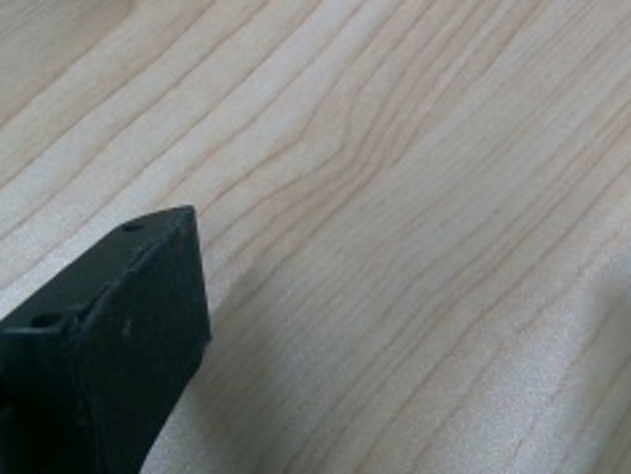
<question>The surface at 227,225 is how far from the camera? Write numbers in words.</question>
<answer>Eleven centimetres</answer>
<question>What distance is there between the surface at 3,94 and the surface at 448,177? Write numbers in words.</question>
<answer>Ten centimetres</answer>
<question>closest to cam between the surface at 448,177 and the surface at 3,94?</question>
<answer>The surface at 448,177</answer>
<question>Assess if the surface at 110,131 is at a larger distance from the camera than the surface at 472,350. True or false?</question>
<answer>True</answer>
<question>Calculate the distance from the surface at 592,214 to the surface at 472,350. Write numbers in words.</question>
<answer>Four centimetres</answer>
<question>How far does the surface at 403,235 sit from the surface at 227,225? Write numbers in words.</question>
<answer>Three centimetres</answer>
